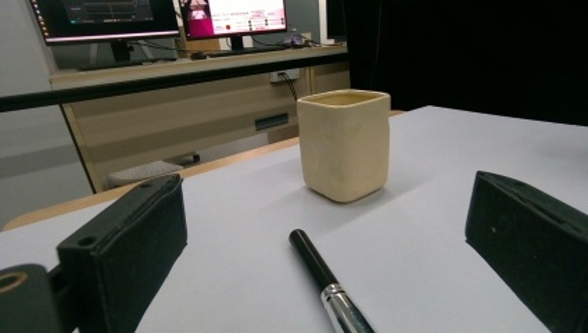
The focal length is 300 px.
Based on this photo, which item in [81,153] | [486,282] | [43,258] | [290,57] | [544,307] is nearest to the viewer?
[544,307]

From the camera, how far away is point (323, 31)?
9.418 feet

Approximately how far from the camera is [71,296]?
5.7 centimetres

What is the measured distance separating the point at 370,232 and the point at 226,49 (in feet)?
6.329

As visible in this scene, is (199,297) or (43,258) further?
(43,258)

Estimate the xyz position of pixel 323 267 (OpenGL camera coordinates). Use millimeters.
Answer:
(22, -75, -225)

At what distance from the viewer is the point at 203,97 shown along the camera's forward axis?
146.3 cm

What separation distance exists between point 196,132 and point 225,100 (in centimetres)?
21.7

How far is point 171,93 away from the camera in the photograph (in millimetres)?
1377

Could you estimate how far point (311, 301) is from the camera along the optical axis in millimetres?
215

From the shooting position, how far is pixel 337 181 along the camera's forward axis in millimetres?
319

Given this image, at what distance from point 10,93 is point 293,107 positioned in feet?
3.990

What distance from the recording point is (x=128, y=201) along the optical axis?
0.075m

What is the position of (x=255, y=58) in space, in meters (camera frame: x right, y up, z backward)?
(-0.194, 0.539, -1.507)

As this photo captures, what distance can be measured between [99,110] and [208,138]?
1.603ft

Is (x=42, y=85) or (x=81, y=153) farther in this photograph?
(x=81, y=153)

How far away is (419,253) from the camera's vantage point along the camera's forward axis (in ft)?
0.823

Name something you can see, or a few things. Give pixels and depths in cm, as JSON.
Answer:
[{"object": "brush", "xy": [326, 282], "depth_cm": 21.0}, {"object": "wooden desk", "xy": [201, 104], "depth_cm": 147.0}]
